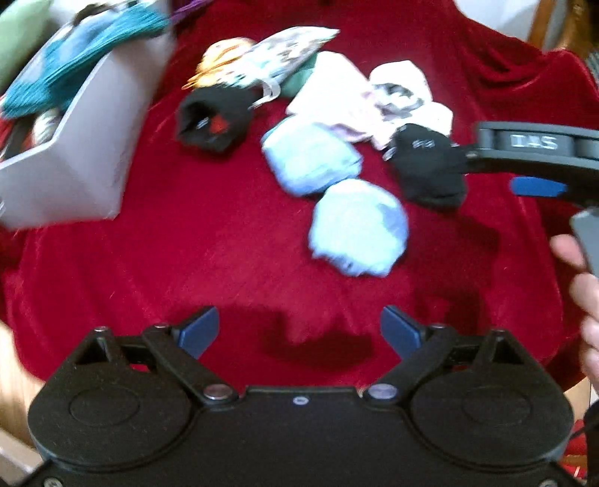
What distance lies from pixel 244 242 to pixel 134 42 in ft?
0.79

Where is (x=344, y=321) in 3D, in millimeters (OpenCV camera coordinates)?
(31, 50, 200)

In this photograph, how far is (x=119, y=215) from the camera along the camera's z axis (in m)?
0.21

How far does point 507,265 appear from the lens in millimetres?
237

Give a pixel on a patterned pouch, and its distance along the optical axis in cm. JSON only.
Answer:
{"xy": [288, 49], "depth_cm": 23.9}

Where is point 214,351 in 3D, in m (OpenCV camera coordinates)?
(-0.062, 0.069, 0.182)

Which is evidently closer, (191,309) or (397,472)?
(397,472)

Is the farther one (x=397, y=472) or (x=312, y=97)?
(x=312, y=97)

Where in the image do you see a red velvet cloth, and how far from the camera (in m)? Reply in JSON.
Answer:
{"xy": [210, 244], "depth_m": 0.210}

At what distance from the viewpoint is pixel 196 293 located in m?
0.20

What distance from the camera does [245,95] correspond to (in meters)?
0.21

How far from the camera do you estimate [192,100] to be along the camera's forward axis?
200mm

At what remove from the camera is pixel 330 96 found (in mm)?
234

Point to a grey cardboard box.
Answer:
(78, 149)

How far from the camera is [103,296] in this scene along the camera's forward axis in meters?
0.18

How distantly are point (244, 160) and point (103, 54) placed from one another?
0.18m

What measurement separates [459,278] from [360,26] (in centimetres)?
32.2

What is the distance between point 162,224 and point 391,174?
0.21m

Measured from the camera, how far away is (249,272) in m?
0.21
